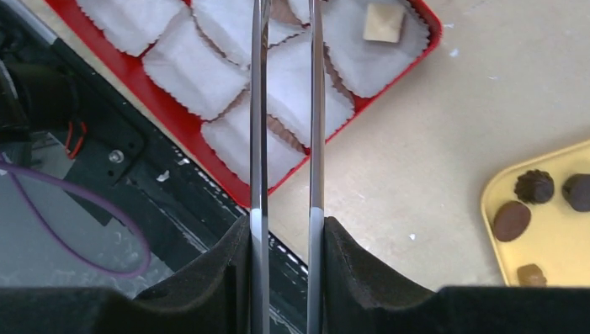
Of the spot at (320, 224) and the spot at (144, 251), the shallower in depth is the spot at (320, 224).
Measured in 3D, the distance from the spot at (348, 24) to the spot at (545, 47) is 154 mm.
The straight-line distance between the spot at (368, 100) and the spot at (167, 140) is 195 mm.
The estimated depth of the spot at (545, 47) from the camera is 287 mm.
Relative to the spot at (368, 100), the spot at (167, 140) is further back by 49 mm.
The distance separating the spot at (144, 251) and the spot at (320, 224) is roughly 319 mm.
The camera depth at the spot at (348, 24) is 295 mm.
The spot at (30, 86) is at a depth of 305 mm.
